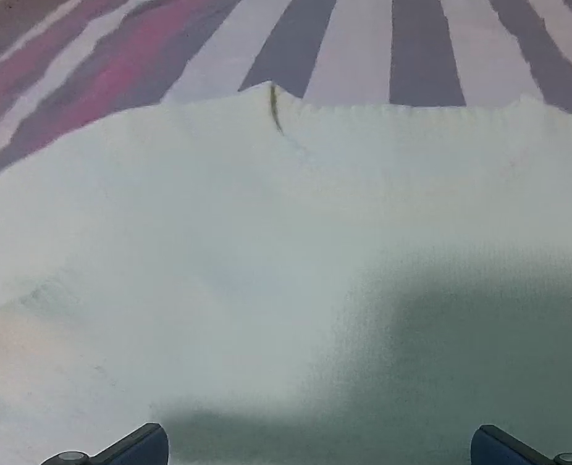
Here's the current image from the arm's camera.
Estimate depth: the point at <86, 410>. It's roughly 16.1 cm from the lens.
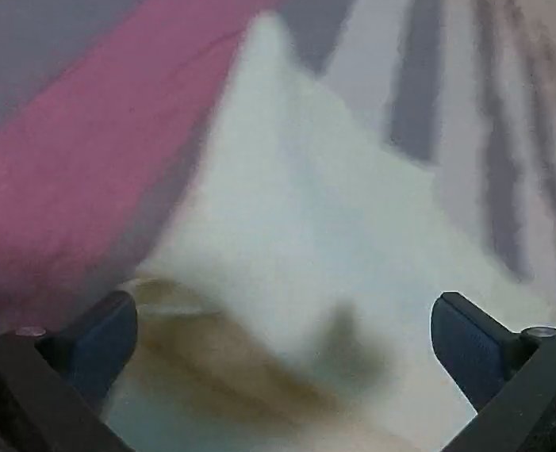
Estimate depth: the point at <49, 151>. It's roughly 19.4 cm from the lens.
